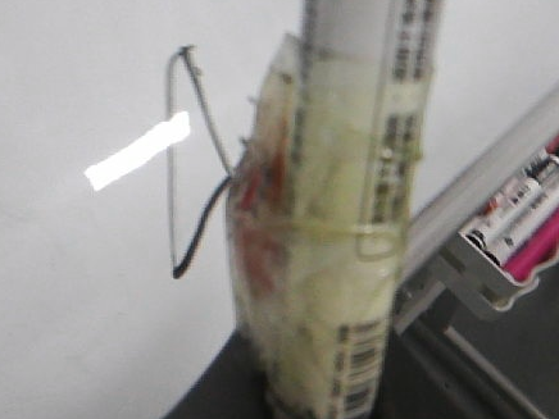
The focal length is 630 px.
So is the white marker seen at (345,199) further from the camera than 3 cm, would you say? Return JSON. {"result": true}
How far from the camera would you say the surface at (409,379) is, in cm? A rough figure will do. Return JSON. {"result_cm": 9}
Verify: the white tray seen at (505,297) has smaller depth from the camera than the surface at (113,154). Return JSON. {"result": false}
What depth does the camera see the surface at (240,10) at, in cm? A rough figure will do. Return JSON. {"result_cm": 21}
Estimate depth: the surface at (458,80). Give it in cm. A rough figure will do. Return JSON. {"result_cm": 27}
What depth would a depth sensor at the camera report for the surface at (92,418), in cm? A rough figure will do. Return JSON. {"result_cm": 20}
Does the surface at (168,85) fall at a range of less than 50 cm from the camera? Return JSON. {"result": true}
